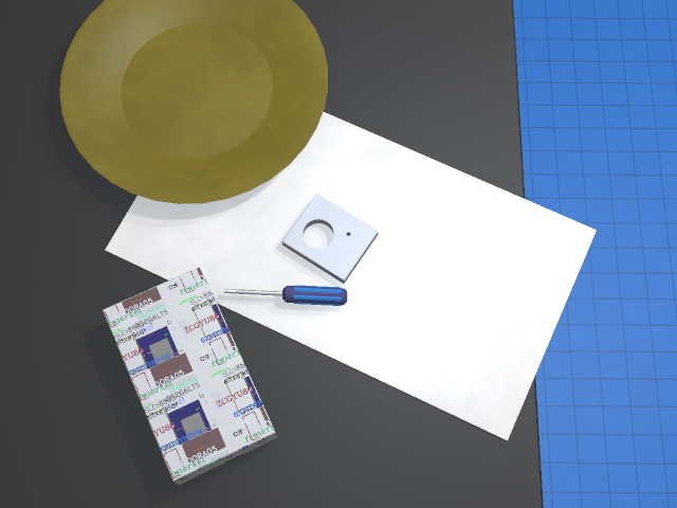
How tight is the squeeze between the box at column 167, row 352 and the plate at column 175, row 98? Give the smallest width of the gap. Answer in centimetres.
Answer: 6.0 centimeters
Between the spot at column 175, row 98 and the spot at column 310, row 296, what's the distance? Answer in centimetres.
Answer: 23.3 centimeters
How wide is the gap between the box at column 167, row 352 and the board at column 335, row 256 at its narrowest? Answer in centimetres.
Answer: 7.3 centimeters
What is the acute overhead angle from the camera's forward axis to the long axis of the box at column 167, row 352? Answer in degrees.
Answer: 25°
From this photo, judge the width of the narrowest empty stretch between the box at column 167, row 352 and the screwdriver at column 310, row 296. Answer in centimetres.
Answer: 0.9 centimeters
